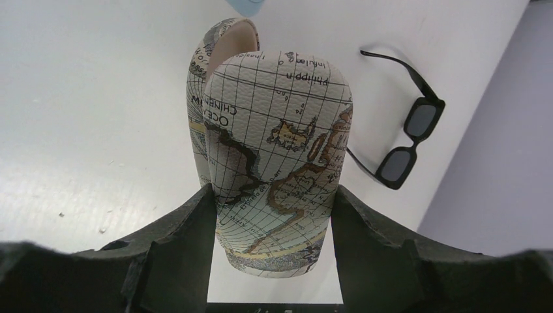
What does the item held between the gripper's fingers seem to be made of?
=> Leather-like material or coated fabric
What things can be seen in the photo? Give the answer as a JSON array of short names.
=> ["case with a map print", "sunglasses", "black gripper fingers", "white surface", "part of a light blue object"]
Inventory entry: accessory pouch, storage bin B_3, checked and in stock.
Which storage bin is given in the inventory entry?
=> B_3
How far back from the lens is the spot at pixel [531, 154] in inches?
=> 19 inches
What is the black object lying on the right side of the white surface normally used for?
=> Shielding the eyes from bright sunlight
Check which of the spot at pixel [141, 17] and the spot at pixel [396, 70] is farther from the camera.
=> The spot at pixel [396, 70]
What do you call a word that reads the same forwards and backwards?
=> A word that reads the same in both directions is called a palindrome.
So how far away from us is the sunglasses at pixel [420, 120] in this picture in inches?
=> 16 inches
